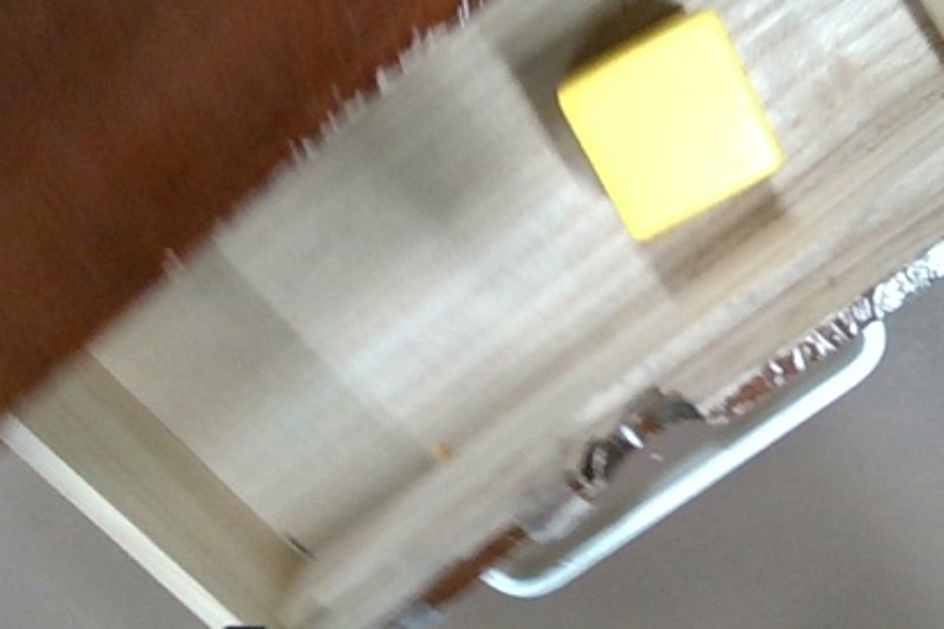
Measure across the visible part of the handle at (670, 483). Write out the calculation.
Real span ≈ 16.6 cm
Edges: (504, 592), (885, 344)
Span in pixels = √((885 - 504)² + (592 - 344)²) = 455 px
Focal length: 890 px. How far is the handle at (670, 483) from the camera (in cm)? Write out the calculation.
Distance from the camera = focal length × real span / span in pixels = 890 × 16.6 / 455 = 32.5 cm
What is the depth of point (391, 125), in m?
0.29
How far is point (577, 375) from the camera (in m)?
0.31
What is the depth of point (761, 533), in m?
0.48
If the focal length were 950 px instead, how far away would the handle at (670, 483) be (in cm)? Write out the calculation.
Distance from the camera = focal length × real span / span in pixels = 950 × 16.6 / 455 = 34.7 cm
